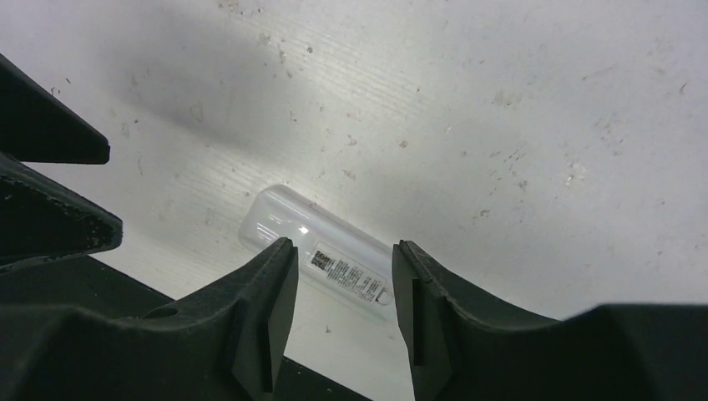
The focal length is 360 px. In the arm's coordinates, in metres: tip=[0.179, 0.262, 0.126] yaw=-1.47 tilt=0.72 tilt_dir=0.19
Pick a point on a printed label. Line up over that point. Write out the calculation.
Printed label: pixel (352, 276)
Going straight down, the gripper lands at: (359, 198)
Gap right in the image ≈ -0.003 m
Gap up in the image ≈ -0.051 m
Image right, in the arm's axes = (cos(yaw), sin(yaw)) = (cos(-1.47), sin(-1.47)) = (0.101, -0.995)
Image up, in the arm's axes = (-sin(yaw), cos(yaw)) = (0.995, 0.101)
Move = gap right * image right + gap up * image up = -0.003 * (0.101, -0.995) + (-0.051) * (0.995, 0.101) = (-0.051, -0.002) m
Goal = tip + move = (0.179, 0.262) + (-0.051, -0.002) = (0.128, 0.260) m
Length of the move = sqrt((-0.051)^2 + (-0.002)^2) = 0.051 m
Lined up already (within 0.02 m)? 0.051 >= 0.02, so no
